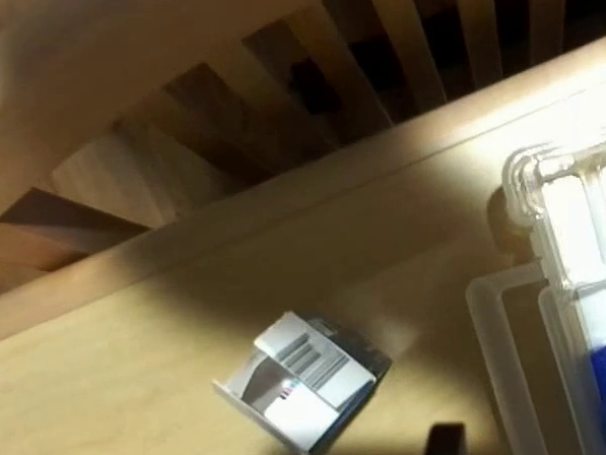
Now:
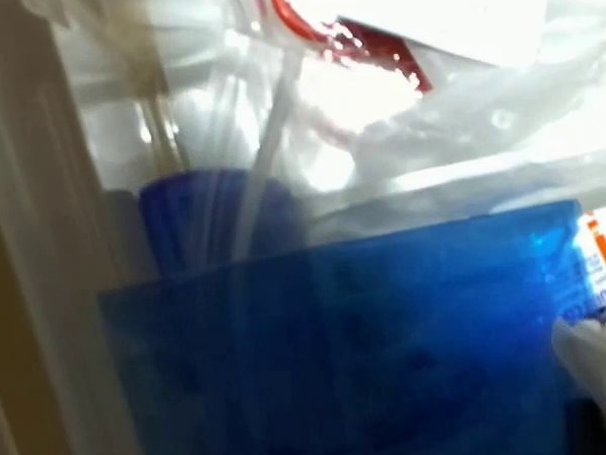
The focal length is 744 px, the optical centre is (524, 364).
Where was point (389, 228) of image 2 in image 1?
out of view
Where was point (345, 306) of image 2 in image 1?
out of view
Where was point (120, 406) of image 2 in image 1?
[595, 440]
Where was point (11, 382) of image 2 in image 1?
[544, 429]
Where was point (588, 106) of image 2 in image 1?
out of view
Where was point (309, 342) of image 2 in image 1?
out of view
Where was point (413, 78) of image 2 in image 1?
out of view
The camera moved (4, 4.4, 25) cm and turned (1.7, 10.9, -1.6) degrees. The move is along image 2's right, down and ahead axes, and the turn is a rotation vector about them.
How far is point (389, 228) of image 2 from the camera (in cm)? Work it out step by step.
Same point in image 1: out of view, so can't triangulate
Estimated depth ≈ 17.3 cm
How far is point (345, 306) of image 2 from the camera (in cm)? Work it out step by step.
Same point in image 1: out of view, so can't triangulate
Estimated depth ≈ 16.5 cm
